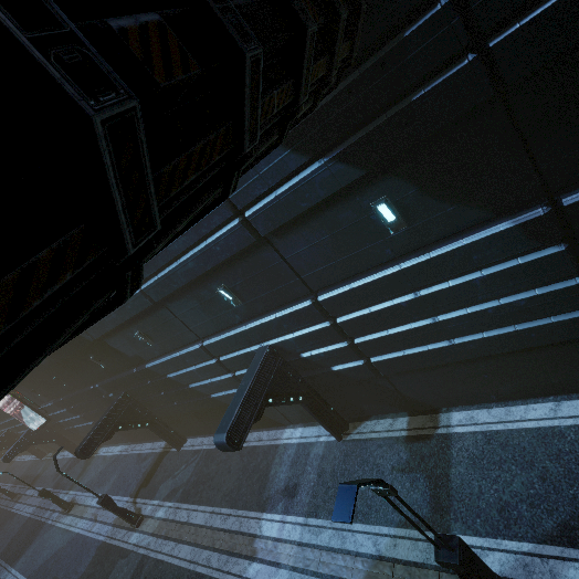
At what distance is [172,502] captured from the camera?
18.2 metres

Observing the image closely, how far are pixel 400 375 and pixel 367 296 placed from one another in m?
3.60

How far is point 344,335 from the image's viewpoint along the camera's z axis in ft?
36.2

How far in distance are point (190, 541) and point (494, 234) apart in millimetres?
16558

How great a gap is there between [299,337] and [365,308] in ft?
8.75

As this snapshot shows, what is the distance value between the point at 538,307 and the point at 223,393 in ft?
41.7

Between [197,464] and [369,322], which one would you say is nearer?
[369,322]

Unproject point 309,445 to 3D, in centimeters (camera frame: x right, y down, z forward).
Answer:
(84, 643, 1479)

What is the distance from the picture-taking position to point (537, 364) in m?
9.42

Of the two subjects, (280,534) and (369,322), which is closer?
(369,322)

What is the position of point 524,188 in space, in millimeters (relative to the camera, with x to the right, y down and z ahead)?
(4524, -1954, 6744)

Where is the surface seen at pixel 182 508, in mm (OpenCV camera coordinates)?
(-5108, 10484, 17267)

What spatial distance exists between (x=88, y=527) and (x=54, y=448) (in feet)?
68.8

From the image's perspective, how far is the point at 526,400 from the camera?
10405 mm

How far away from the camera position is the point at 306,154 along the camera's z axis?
7519 millimetres

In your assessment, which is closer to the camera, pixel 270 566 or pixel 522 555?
pixel 522 555

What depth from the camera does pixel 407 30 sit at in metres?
5.64

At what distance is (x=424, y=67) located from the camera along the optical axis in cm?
585

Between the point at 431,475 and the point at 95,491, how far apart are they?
2438cm

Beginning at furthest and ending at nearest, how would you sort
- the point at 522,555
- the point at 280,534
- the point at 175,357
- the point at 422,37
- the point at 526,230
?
the point at 175,357, the point at 280,534, the point at 522,555, the point at 526,230, the point at 422,37

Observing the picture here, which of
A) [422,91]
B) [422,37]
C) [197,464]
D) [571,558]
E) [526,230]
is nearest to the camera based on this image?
[422,37]

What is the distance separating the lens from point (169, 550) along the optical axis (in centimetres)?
1575

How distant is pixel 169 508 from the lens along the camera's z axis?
17954mm
